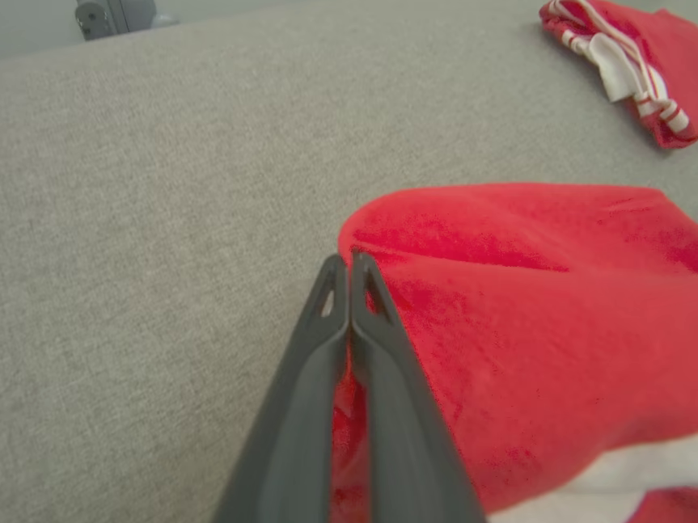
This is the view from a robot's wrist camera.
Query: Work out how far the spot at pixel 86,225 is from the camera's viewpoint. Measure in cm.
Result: 16.7
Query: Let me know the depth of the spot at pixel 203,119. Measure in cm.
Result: 20.7
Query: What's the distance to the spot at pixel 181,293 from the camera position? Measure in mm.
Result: 162
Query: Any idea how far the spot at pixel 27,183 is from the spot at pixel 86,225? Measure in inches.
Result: 1.5
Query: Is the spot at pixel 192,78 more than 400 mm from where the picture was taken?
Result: No.
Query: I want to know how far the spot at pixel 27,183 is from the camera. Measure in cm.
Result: 17.0
